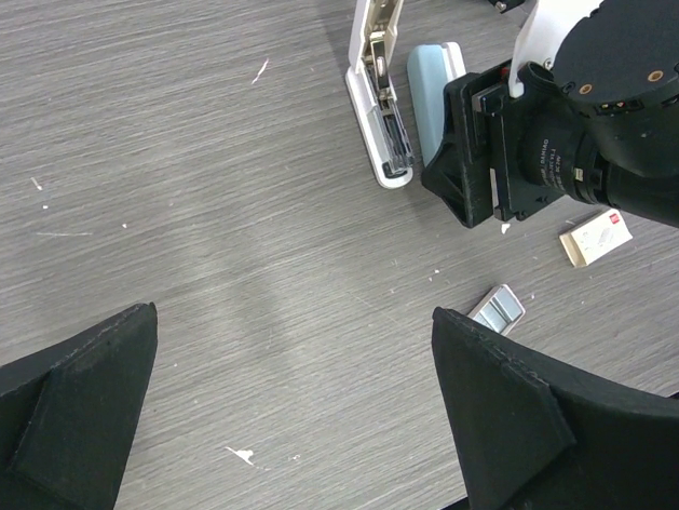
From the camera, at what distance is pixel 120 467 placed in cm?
11.4

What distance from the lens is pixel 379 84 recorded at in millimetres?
358

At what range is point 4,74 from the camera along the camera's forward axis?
0.314m

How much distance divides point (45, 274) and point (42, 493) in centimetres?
27.8

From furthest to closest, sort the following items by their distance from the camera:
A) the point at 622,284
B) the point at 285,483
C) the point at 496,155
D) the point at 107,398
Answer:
the point at 622,284
the point at 285,483
the point at 496,155
the point at 107,398

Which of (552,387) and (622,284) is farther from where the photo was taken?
(622,284)

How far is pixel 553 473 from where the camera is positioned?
82 millimetres

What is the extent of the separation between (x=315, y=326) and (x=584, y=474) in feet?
0.953

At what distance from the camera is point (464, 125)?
283mm

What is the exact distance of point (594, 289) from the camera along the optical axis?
427 mm

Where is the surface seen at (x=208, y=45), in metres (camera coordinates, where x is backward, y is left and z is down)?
(-0.355, 0.102, -0.163)

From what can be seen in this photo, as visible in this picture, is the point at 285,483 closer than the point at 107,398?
No

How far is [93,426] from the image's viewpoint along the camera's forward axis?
0.098 meters

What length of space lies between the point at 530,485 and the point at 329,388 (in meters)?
0.277

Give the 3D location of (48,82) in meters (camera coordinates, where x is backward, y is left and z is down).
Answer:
(-0.321, 0.212, -0.126)

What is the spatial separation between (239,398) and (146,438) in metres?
0.070

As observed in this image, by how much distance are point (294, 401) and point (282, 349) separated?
0.040 metres

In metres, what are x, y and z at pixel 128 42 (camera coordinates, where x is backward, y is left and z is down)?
(-0.339, 0.159, -0.161)

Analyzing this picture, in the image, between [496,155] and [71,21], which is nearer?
[496,155]

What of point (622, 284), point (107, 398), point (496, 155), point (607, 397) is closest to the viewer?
point (607, 397)

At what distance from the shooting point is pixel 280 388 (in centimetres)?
34.6

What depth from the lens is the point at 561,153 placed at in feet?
0.858

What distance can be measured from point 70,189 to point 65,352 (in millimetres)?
269
